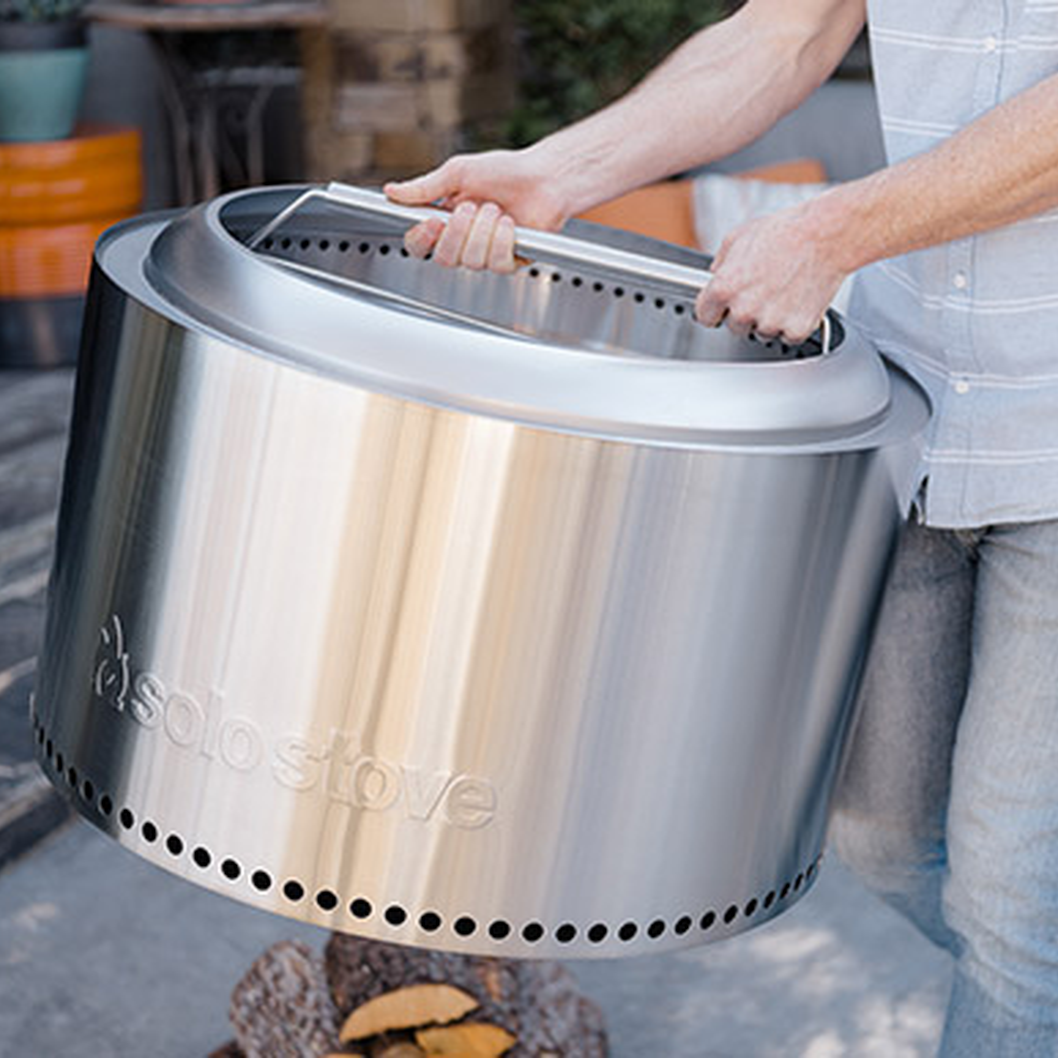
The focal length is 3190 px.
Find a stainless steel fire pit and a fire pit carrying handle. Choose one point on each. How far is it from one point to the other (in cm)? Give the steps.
Stainless steel fire pit: at (460, 583), depth ≈ 238.2 cm
Fire pit carrying handle: at (523, 244), depth ≈ 278.6 cm
Gap across the image ≈ 28.9 cm
Depth gap = 278.6 − 238.2 = 40.4 cm
Total distance = √(gap across the image² + depth gap²) = √(28.9² + 40.4²) = 49.7 cm
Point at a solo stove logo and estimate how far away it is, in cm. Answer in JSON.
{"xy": [285, 750], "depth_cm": 242.4}
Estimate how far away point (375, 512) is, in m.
2.375
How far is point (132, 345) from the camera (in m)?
2.493
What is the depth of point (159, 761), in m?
2.468
